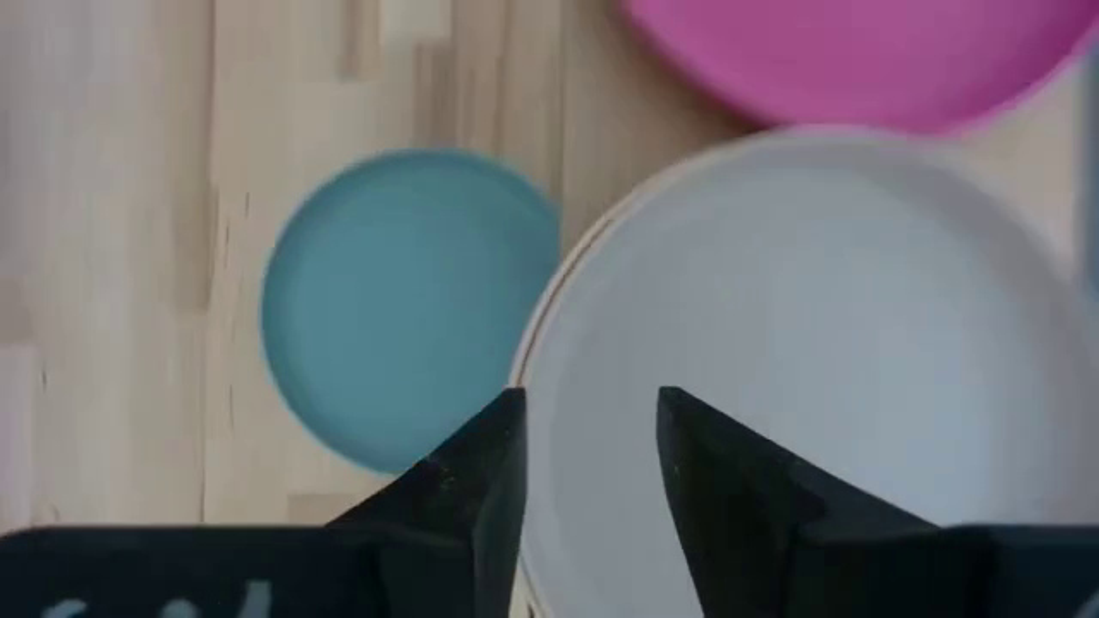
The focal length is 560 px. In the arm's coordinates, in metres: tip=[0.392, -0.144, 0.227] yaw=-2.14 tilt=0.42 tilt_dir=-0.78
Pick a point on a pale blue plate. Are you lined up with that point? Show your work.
Pale blue plate: pixel (404, 301)
Where the gripper would land: (566, 385)
Gap right in the image ≈ -0.076 m
Gap up in the image ≈ 0.038 m
Image right, in the arm's axes = (cos(yaw), sin(yaw)) = (cos(-2.14), sin(-2.14)) = (-0.539, -0.842)
Image up, in the arm's axes = (-sin(yaw), cos(yaw)) = (0.842, -0.539)
Move = gap right × image right + gap up × image up = -0.076 × (-0.539, -0.842) + 0.038 × (0.842, -0.539) = (0.073, 0.044) m
New position = tip + move = (0.392, -0.144) + (0.073, 0.044) = (0.465, -0.100) m
Length of the move = √(0.073² + 0.044²) = 0.085 m
Lined up (within 0.02 m)? 0.085 ≥ 0.02, so no
